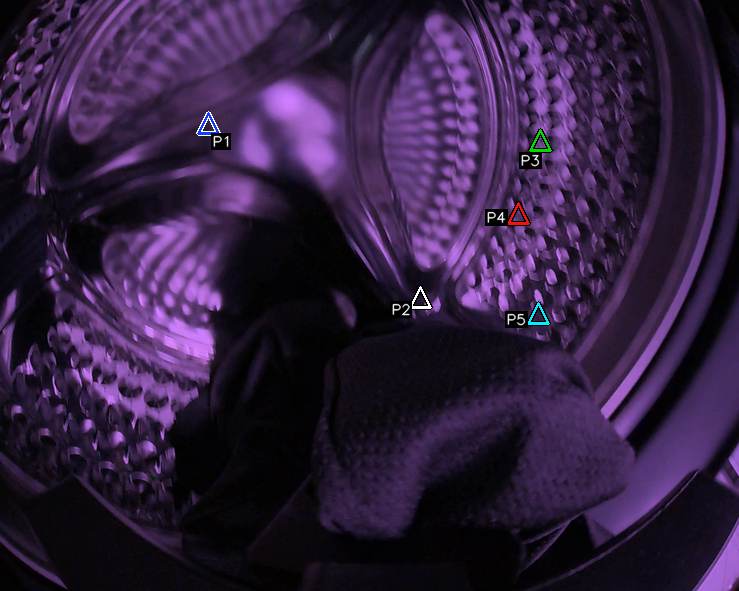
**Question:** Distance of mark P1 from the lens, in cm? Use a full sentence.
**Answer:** The estimated depth of mark P1 from the camera is 11.4 cm.

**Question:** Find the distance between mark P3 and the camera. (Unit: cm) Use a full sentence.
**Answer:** Mark P3 appears at a camera distance of 18.5 cm.

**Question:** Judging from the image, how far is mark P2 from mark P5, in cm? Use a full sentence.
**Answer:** The real-world distance between mark P2 and mark P5 is approximately 14.5 cm.

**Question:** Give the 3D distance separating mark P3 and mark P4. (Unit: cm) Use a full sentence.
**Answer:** The distance from mark P3 to mark P4 is 9.3 cm.

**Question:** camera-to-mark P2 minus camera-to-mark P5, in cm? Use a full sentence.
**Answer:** The depth of mark P2 minus the depth of mark P5 comes out to 8.4 cm.

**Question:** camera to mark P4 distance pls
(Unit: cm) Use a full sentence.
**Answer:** Mark P4 has a depth from the camera of 23.1 cm.

